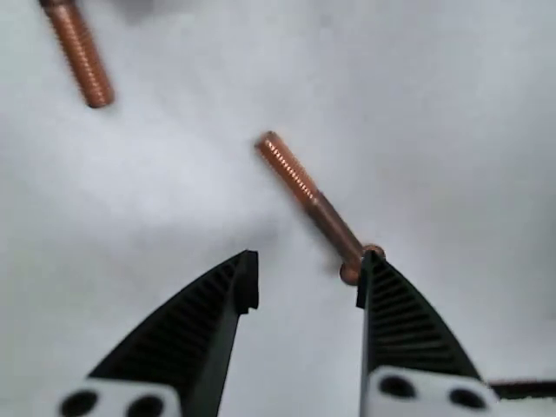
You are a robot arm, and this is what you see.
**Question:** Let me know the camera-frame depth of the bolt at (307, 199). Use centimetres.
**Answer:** 15.0

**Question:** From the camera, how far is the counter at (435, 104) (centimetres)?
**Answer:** 14.0

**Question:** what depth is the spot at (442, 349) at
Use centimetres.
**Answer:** 8.4

